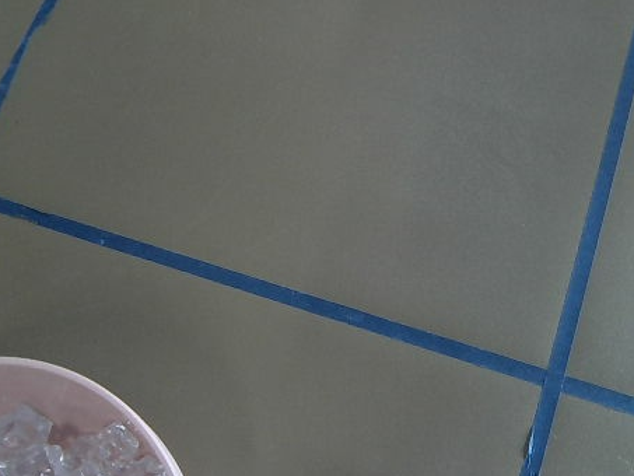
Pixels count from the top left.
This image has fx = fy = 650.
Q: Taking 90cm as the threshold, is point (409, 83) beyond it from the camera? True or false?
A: false
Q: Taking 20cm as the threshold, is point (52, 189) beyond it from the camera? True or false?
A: true
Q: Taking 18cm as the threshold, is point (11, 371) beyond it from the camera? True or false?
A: true
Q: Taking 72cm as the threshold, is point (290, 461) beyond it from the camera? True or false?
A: false
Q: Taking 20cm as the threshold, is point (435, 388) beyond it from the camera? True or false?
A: true
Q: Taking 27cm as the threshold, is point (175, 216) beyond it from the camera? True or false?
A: true
